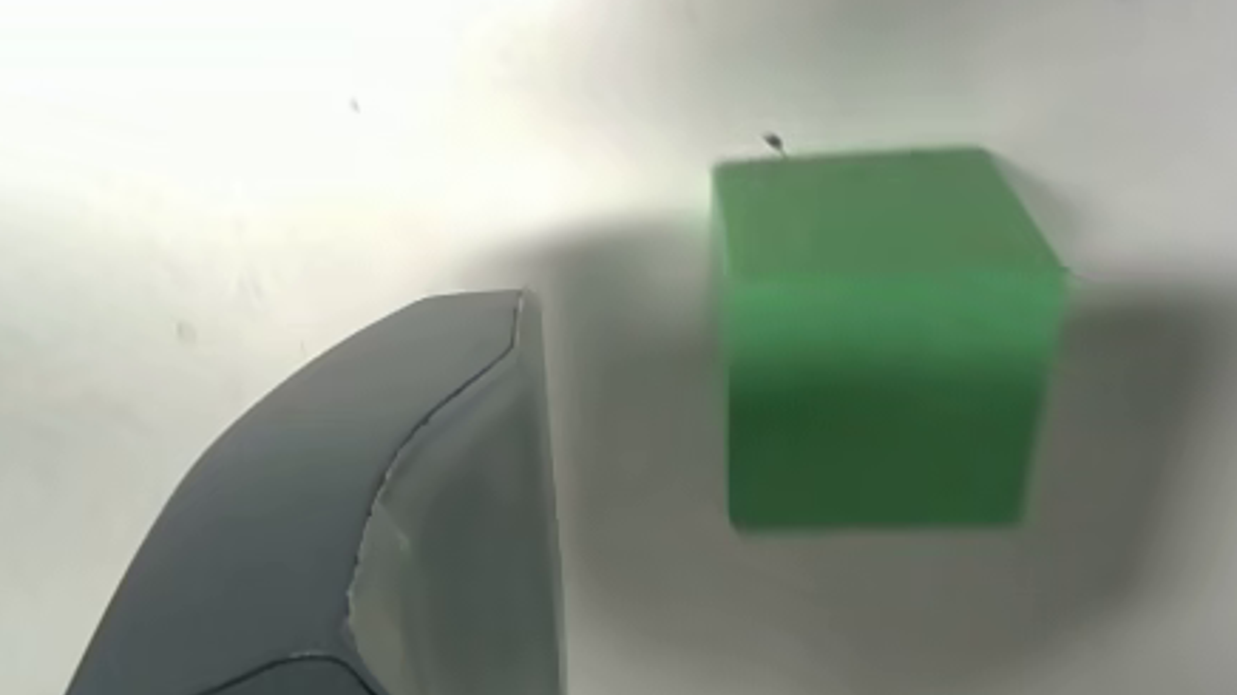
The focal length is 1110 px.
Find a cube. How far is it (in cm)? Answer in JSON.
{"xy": [883, 327], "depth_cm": 13.4}
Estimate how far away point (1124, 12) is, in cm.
14.7
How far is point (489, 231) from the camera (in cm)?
17.4
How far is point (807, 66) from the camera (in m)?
0.154
